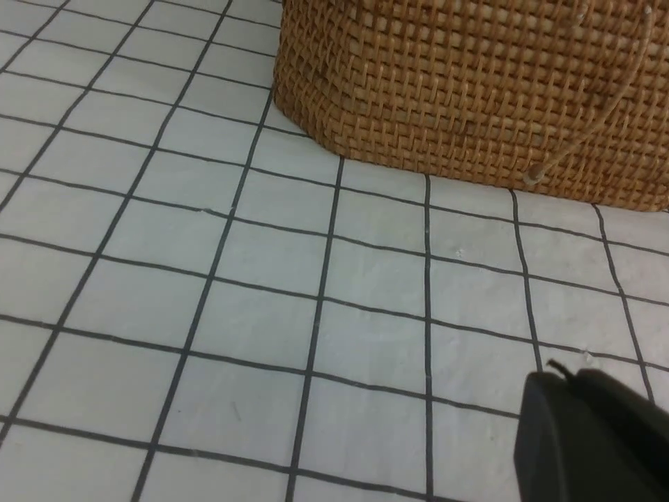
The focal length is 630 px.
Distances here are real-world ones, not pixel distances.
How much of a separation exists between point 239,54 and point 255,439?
0.266 m

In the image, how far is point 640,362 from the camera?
0.282 meters

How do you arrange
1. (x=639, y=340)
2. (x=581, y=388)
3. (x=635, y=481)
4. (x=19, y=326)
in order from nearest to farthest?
(x=635, y=481)
(x=581, y=388)
(x=19, y=326)
(x=639, y=340)

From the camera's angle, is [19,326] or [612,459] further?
[19,326]

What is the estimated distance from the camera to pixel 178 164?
12.48 inches

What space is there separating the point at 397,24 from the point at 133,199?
147 millimetres

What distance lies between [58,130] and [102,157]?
0.031 meters

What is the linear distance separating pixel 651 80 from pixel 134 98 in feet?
0.870

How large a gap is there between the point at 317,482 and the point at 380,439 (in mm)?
29

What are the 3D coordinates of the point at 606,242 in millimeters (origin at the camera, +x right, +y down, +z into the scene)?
(144, -4, 337)

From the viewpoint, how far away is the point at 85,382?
0.734ft

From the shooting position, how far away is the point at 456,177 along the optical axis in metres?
0.349

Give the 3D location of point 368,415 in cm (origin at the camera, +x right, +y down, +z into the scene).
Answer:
(1.3, 6.2, 23.5)

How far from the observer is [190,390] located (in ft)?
0.751

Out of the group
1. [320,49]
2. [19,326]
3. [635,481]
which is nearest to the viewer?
[635,481]

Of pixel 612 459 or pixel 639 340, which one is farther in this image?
pixel 639 340

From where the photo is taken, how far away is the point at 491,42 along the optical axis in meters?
0.296

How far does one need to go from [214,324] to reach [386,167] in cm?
14.4

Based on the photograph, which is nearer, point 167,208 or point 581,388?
point 581,388

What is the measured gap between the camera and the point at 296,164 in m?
0.334

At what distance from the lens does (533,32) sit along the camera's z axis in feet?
0.956

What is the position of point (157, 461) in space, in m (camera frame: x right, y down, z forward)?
(-0.059, 0.070, 0.208)

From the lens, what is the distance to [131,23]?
40.5 centimetres
